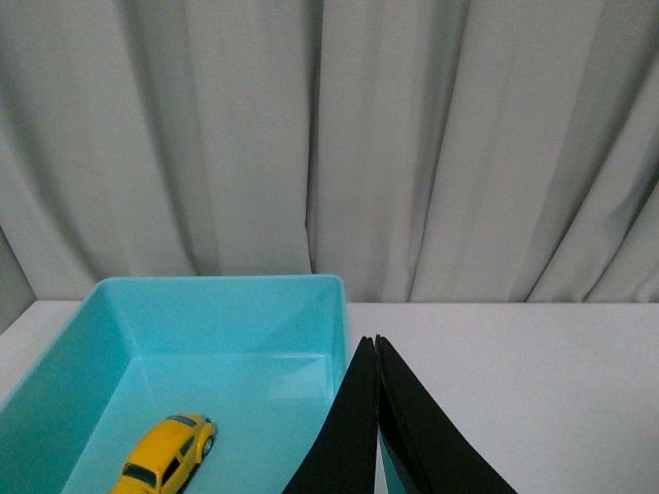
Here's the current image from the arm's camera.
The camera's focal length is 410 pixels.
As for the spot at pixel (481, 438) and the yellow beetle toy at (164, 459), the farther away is the spot at pixel (481, 438).
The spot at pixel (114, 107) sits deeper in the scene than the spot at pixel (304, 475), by 31.6 centimetres.
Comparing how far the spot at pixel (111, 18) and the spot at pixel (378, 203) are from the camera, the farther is the spot at pixel (378, 203).
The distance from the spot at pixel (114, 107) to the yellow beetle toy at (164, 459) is 30.6 centimetres.
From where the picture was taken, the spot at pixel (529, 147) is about 40.1 centimetres away.
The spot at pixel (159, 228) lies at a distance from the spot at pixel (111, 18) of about 20.3 centimetres.
